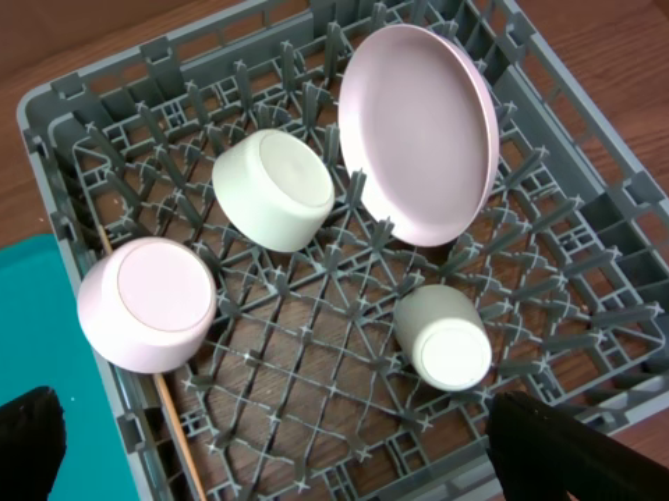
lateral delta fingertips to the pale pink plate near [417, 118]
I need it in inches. 4.6 inches right
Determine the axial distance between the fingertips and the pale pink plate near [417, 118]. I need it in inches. About 12.7 inches
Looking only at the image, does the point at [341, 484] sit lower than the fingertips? Yes
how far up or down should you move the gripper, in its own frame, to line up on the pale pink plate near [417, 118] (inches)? 0.5 inches up
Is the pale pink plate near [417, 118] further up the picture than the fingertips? Yes
